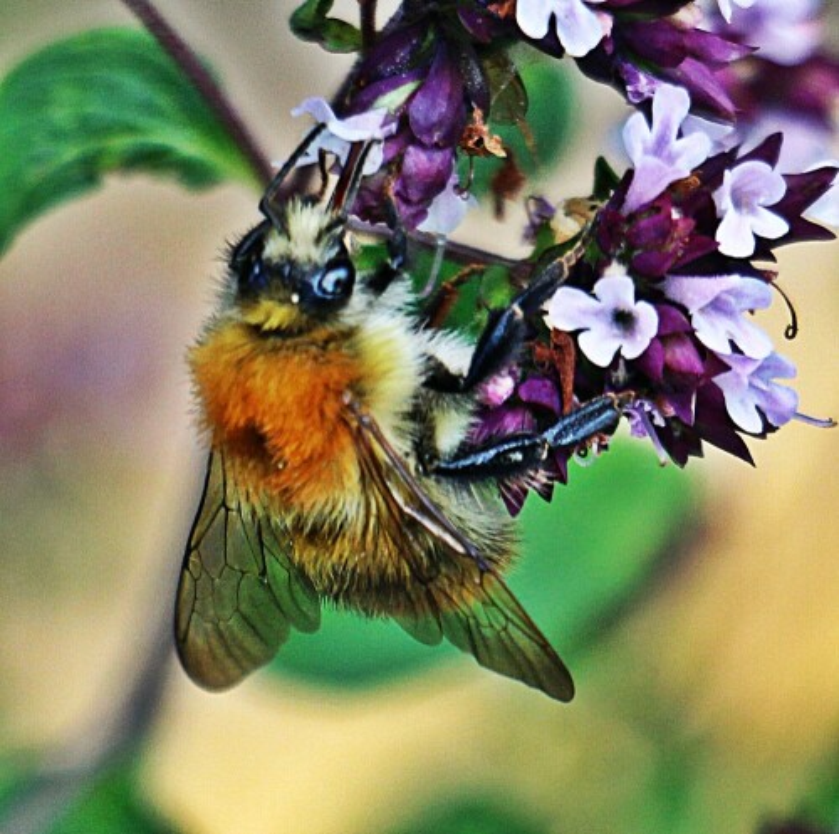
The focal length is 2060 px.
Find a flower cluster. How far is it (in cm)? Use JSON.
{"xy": [685, 287], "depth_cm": 5.3}
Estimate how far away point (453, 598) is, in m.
0.050
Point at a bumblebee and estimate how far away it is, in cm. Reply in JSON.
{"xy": [353, 457], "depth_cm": 5.0}
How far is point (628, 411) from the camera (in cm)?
5.4
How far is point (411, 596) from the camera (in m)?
0.051
